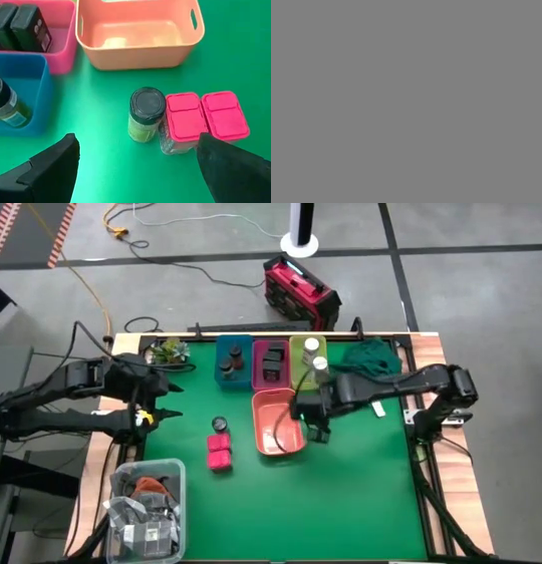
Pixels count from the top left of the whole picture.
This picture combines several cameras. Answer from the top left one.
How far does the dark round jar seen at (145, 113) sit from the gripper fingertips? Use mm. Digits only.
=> 140
